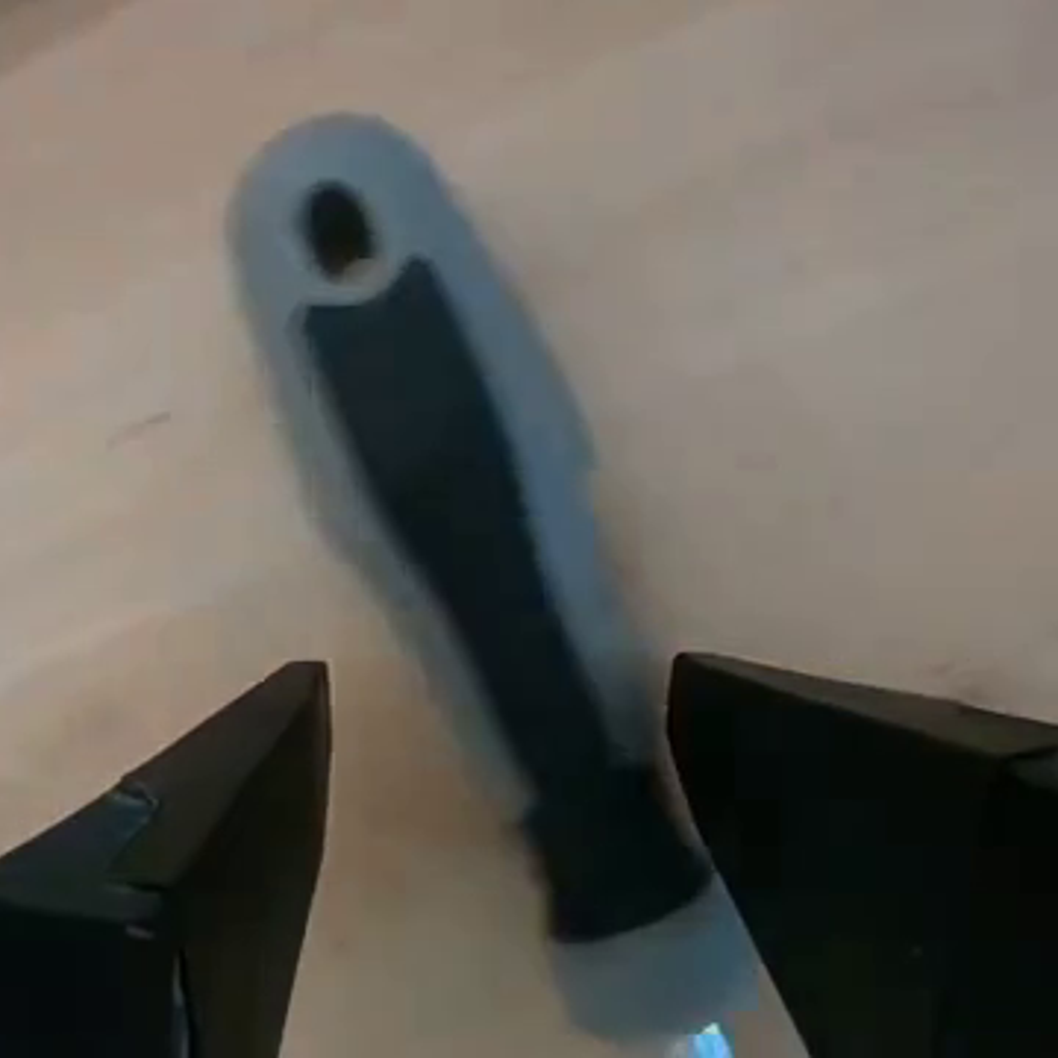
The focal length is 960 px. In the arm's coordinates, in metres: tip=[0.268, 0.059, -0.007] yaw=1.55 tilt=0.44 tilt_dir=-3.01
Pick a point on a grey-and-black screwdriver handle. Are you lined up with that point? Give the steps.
Grey-and-black screwdriver handle: pixel (427, 409)
Spot straight below the gripper: (501, 703)
Error right in the picture ≈ -0.007 m
Error up in the picture ≈ 0.030 m
Picture right, in the arm's axes = (cos(yaw), sin(yaw)) = (cos(1.55), sin(1.55)) = (0.021, 1.000)
Picture up, in the arm's axes = (-sin(yaw), cos(yaw)) = (-1.000, 0.021)
Move = error right × picture right + error up × picture up = -0.007 × (0.021, 1.000) + 0.030 × (-1.000, 0.021) = (-0.030, -0.006) m
New position = tip + move = (0.268, 0.059) + (-0.030, -0.006) = (0.238, 0.053) m
Length of the move = √((-0.030)² + (-0.006)²) = 0.031 m
Lined up (within 0.02 m)? 0.031 ≥ 0.02, so no
